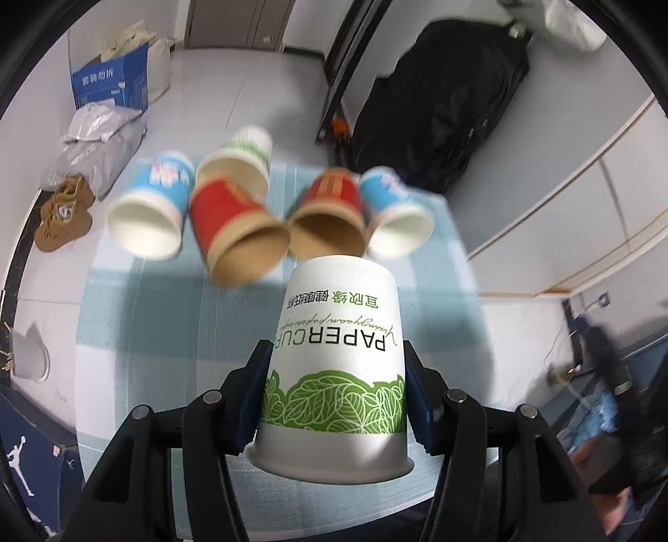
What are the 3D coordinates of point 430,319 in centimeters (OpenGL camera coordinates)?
(10.4, -3.6, -26.4)

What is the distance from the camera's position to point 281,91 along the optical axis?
43.32 inches

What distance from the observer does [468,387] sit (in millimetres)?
243

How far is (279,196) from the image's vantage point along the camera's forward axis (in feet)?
0.872

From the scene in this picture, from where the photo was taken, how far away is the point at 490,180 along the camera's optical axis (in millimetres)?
381

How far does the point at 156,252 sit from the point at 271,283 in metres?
0.110

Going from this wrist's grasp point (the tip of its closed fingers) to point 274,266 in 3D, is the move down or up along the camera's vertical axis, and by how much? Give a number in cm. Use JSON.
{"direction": "up", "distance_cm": 5.2}

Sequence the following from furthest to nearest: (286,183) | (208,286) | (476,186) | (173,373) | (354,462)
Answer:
1. (476,186)
2. (286,183)
3. (208,286)
4. (173,373)
5. (354,462)

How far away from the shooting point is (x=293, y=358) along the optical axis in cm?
8.3

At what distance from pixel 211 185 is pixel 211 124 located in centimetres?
98.1

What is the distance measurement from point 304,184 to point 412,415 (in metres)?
0.268

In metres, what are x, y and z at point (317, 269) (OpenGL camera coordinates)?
(-0.006, 0.006, -0.100)

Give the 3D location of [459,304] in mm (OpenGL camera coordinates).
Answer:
(153, -22, -287)

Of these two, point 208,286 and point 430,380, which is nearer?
point 430,380

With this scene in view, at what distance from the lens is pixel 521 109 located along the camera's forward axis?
27.7cm

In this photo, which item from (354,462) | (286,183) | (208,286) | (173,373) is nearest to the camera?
(354,462)

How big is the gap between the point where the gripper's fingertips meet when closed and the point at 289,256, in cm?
13.3

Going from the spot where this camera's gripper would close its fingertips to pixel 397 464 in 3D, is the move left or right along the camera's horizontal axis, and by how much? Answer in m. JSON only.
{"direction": "right", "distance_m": 0.021}

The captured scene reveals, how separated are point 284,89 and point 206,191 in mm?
1412

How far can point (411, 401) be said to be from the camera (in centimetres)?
8.4

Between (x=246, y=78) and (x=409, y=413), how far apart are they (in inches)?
67.01

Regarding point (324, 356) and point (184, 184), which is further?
point (184, 184)

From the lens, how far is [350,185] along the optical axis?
9.18 inches

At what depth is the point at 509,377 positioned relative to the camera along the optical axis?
0.842 metres

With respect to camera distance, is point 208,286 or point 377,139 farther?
point 377,139

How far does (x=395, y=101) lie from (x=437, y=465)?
56.9cm

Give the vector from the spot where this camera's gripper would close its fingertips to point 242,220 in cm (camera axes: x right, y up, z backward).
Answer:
(-6.1, 7.9, -3.2)
